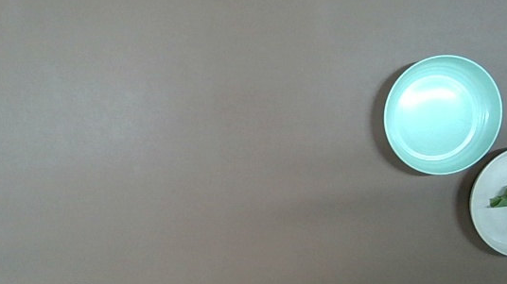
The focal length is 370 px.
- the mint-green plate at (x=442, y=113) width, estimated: 20 cm.
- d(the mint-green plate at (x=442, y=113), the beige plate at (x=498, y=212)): 21 cm.
